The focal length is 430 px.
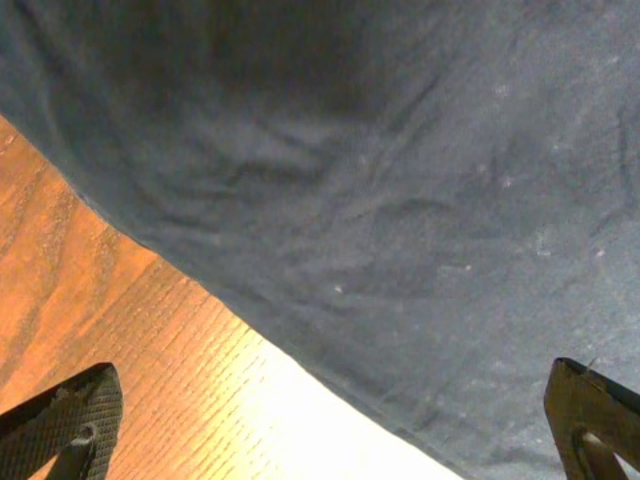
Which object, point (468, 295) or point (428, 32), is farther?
point (468, 295)

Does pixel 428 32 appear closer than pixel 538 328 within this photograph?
Yes

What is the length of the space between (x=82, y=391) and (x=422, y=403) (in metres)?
0.16

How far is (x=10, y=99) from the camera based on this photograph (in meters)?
0.17

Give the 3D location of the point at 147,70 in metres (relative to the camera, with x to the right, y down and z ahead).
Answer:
(-0.067, -0.067, 0.170)

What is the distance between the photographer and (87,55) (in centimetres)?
16.9

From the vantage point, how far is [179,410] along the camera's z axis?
20.8 cm

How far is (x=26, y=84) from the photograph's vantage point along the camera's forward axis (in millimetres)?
172

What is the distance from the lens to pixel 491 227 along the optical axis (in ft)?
0.60

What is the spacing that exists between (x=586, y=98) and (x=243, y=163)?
5.54 inches

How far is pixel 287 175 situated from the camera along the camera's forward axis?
0.18 metres

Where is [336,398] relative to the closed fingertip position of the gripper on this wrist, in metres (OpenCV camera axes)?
(0.006, 0.041, 0.111)

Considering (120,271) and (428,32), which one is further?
(120,271)

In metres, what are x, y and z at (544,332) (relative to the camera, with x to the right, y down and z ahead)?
(0.103, 0.042, 0.195)

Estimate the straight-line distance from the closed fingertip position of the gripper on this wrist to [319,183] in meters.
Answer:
0.10

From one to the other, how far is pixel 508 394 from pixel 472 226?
85mm

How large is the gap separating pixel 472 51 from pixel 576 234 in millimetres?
89

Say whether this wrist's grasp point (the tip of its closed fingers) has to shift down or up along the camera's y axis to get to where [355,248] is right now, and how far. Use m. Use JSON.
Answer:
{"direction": "up", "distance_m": 0.031}

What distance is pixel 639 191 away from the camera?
0.18 metres

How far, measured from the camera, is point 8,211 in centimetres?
18.5

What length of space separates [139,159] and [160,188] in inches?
0.56

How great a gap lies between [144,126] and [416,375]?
161 millimetres

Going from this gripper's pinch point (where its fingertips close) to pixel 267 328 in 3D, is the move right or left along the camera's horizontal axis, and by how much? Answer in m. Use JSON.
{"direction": "left", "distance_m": 0.026}

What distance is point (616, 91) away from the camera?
0.17 m

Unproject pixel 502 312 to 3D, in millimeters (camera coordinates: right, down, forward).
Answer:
(82, 33, 193)
